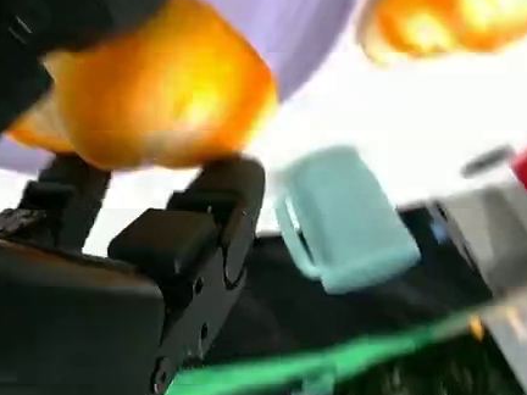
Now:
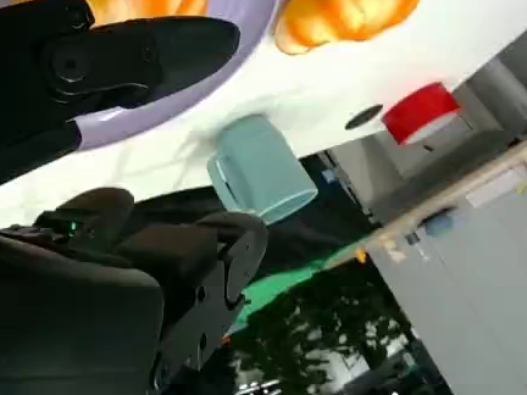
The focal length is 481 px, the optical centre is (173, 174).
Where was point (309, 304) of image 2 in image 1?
[409, 372]
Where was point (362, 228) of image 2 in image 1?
[479, 295]
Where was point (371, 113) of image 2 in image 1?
[497, 157]
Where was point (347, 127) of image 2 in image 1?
[464, 173]
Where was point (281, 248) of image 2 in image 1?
[374, 309]
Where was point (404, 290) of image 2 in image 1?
out of view
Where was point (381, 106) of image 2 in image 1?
[511, 149]
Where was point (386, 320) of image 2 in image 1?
out of view
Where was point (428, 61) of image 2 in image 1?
out of view
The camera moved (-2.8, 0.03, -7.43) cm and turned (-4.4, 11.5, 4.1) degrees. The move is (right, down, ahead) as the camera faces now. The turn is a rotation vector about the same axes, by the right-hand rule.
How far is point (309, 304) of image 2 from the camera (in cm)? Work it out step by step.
Match in image 1: (409, 372)
Lens distortion: small
Corrected for the turn = (409, 372) rotated by (4.4, -11.5, -4.1) degrees = (305, 305)
Parallax in x = 305 - 309 = -4 px, too small to triangulate
Depth ~ 372.2 cm
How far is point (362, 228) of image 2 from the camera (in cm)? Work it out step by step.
Match in image 1: (479, 295)
Lens distortion: small
Corrected for the turn = (479, 295) rotated by (4.4, -11.5, -4.1) degrees = (360, 230)
Parallax in x = 360 - 362 = -2 px, too small to triangulate
Depth ~ 113.8 cm
